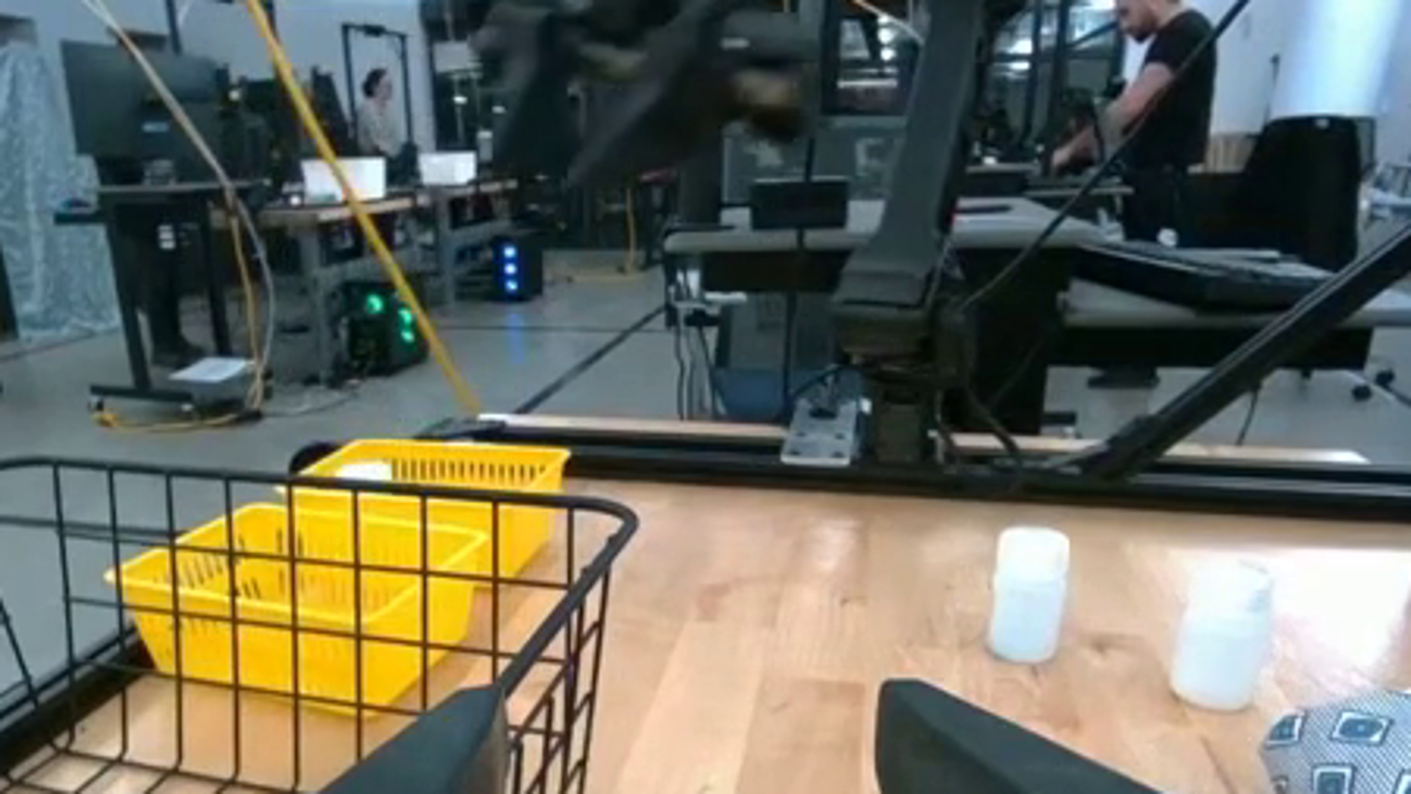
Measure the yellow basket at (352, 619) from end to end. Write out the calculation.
True size ≈ 17.5 cm
Edges: (107, 582), (468, 622)
Size in pixels = √((468 - 107)² + (622 - 582)²) = 363 px
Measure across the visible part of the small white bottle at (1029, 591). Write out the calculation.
True size ≈ 6.8 cm
Edges: (1022, 663), (1037, 529)
Size in pixels = √((1037 - 1022)² + (663 - 529)²) = 135 px
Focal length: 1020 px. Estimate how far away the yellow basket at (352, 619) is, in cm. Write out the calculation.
Distance = focal length × true size / size in pixels = 1020 × 17.5 / 363 = 49.2 cm
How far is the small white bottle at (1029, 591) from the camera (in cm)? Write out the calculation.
Distance = focal length × true size / size in pixels = 1020 × 6.8 / 135 = 51.4 cm
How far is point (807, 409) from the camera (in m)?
0.847
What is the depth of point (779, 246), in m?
1.145
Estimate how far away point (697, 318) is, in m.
1.263
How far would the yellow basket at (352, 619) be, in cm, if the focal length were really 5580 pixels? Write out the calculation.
Distance = focal length × true size / size in pixels = 5580 × 17.5 / 363 = 269.0 cm
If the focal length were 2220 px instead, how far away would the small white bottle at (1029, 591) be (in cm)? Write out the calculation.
Distance = focal length × true size / size in pixels = 2220 × 6.8 / 135 = 111.8 cm
